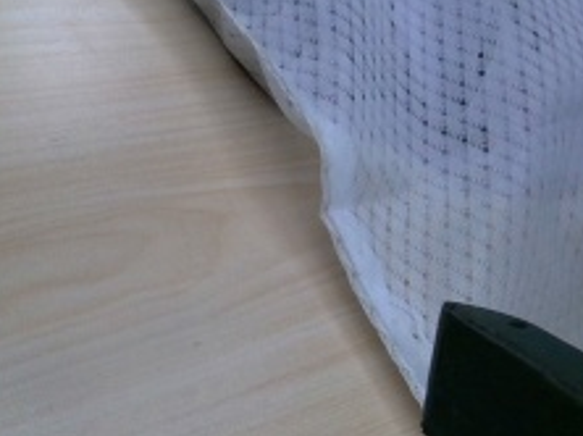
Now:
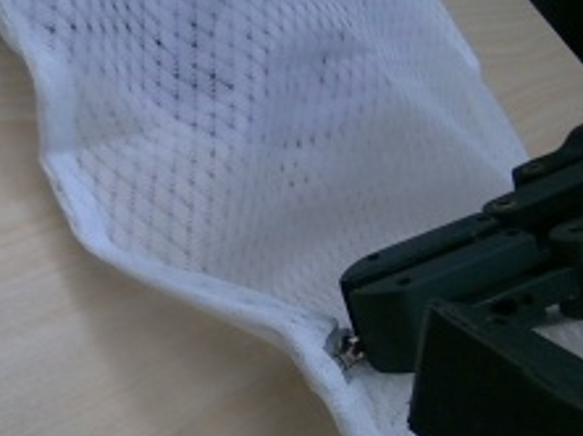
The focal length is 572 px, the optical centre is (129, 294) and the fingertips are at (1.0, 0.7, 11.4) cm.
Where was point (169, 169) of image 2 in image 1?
[441, 221]
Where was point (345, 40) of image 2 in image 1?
out of view
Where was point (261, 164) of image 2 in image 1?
[538, 214]
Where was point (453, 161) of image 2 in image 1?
out of view
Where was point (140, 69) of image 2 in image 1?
[406, 131]
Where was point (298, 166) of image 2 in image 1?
[575, 217]
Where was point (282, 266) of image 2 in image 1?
[567, 314]
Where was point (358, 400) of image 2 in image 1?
out of view
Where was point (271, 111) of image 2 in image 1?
[547, 161]
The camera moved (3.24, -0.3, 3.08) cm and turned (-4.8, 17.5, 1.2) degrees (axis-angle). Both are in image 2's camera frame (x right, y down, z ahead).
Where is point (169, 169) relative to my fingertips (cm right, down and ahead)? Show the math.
Match in image 1: (441, 221)
Lens distortion: small
Without the rotation = (441, 221) rotated by (4.8, -17.5, -1.2) degrees = (242, 178)
Parallax in x = 242 - 169 = 73 px
Pixels from centre = 242 - 129 = 113 px
Depth = (focal length × move right - pixels from centre × move ahead) / parallax = (572 × 3.24 - 113 × 3.08) / 73 = (1853.28 - 348.04) / 73 = 1505.24 / 73 = 20.6 cm
Right of the camera = (x - centre x) × depth / focal length = (169 - 129) × 20.6 / 572 = 1.4 cm
Down from the camera = (y - centre y) × depth / focal length = (169 - 294) × 20.6 / 572 = -4.5 cm
From the fingertips = (right, down, depth) - fingertips = (1.4, -4.5, 20.6) - (1.0, 0.7, 11.4) = (0.4, -5.2, 9.2) cm
Between the fingers? no
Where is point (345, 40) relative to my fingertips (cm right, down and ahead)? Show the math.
Match in image 1: out of view, so can't triangulate
Depth by eye ≈ 25.2 cm
Right of the camera = (x - centre x) × depth / focal length = (345 - 129) × 25.2 / 572 = 9.5 cm
Down from the camera = (y - centre y) × depth / focal length = (40 - 294) × 25.2 / 572 = -11.2 cm
From the fingertips = (right, down, depth) - fingertips = (9.5, -11.2, 25.2) - (1.0, 0.7, 11.4) = (8.5, -11.9, 13.8) cm
Between the fingers? no
